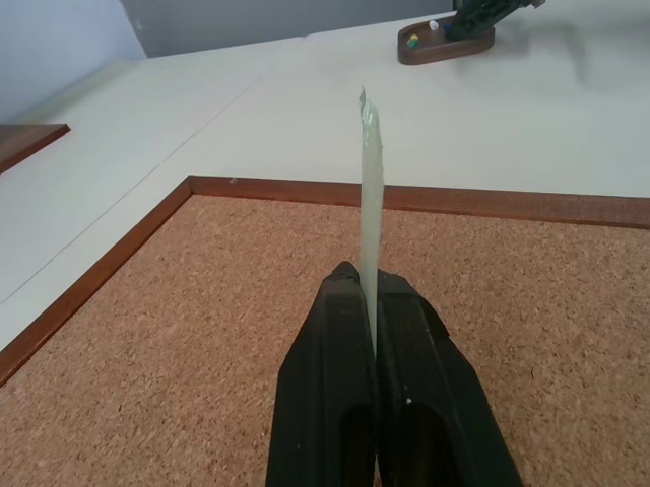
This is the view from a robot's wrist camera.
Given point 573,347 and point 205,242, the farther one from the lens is point 205,242.
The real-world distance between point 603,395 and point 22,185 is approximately 0.498 m.
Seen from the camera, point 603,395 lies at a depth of 0.116 m.
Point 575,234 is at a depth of 0.163 m.
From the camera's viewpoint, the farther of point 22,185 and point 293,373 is point 22,185.
